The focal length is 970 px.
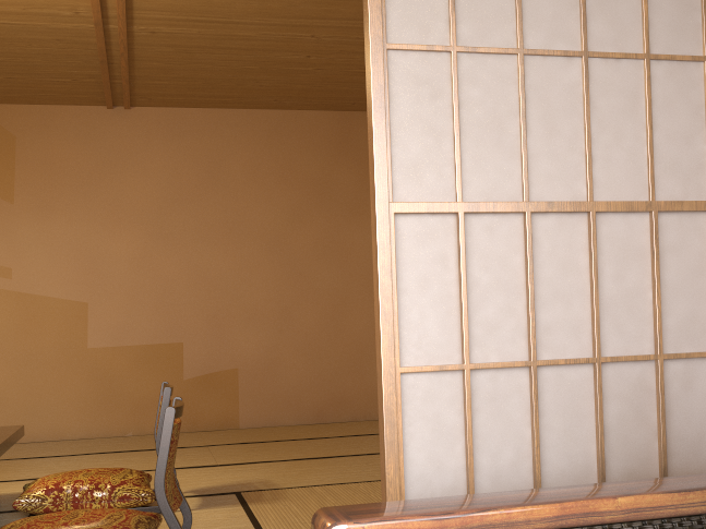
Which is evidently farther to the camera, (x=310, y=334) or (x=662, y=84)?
(x=310, y=334)

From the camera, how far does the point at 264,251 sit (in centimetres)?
768

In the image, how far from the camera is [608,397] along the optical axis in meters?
2.71

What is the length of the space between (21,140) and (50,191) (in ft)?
1.39

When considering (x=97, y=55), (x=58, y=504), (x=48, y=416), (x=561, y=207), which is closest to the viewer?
(x=561, y=207)

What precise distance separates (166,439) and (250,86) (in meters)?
4.31

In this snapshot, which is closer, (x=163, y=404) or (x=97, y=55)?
(x=163, y=404)

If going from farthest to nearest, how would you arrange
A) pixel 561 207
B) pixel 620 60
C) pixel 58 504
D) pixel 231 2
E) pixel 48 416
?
pixel 48 416 → pixel 231 2 → pixel 58 504 → pixel 620 60 → pixel 561 207

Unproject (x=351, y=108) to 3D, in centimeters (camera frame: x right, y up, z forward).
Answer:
(0, 124, 780)

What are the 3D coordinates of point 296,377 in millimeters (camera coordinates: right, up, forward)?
(-448, -900, 7661)

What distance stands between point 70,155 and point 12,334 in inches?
55.0

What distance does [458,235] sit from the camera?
5.86 ft

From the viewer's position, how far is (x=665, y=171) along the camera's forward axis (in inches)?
127

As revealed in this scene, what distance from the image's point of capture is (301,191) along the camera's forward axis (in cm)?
777

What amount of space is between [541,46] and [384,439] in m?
1.66

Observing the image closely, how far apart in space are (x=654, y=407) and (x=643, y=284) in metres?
0.35

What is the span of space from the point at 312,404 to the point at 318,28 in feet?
10.4

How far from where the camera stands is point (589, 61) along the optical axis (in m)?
3.13

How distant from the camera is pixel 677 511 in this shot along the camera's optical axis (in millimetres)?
1382

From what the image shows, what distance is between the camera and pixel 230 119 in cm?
769

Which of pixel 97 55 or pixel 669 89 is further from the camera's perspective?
pixel 97 55

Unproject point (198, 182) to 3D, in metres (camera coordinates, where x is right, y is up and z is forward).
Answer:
(-1.19, 0.63, 7.60)

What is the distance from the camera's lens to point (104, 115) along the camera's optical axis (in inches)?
295
